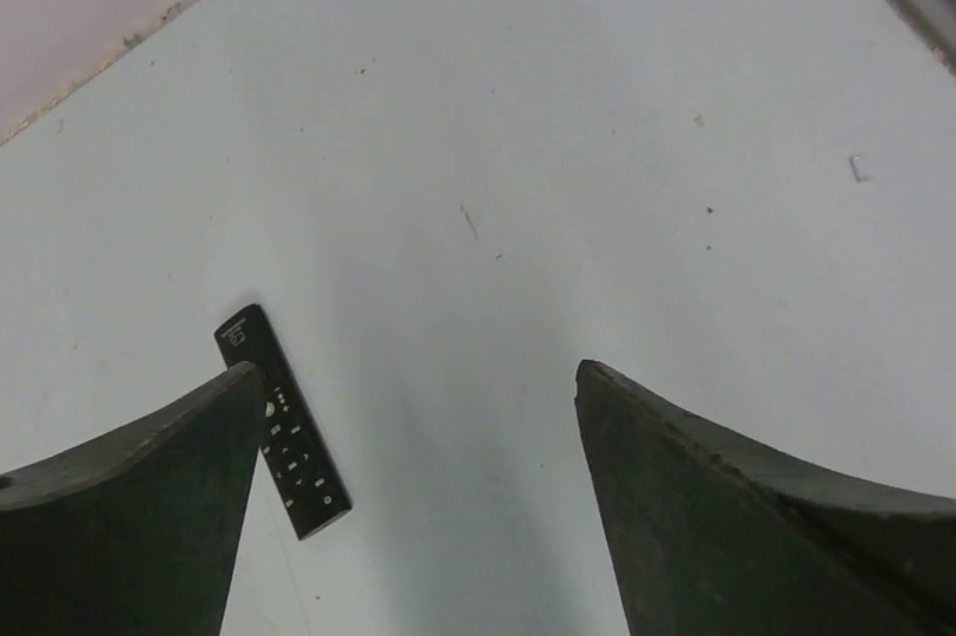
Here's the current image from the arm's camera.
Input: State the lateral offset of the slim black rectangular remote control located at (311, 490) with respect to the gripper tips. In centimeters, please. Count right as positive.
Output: -6.6
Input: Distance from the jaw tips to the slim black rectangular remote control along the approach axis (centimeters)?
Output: 6.0
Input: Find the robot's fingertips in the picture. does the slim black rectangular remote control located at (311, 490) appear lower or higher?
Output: lower
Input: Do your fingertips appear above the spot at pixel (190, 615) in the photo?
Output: yes
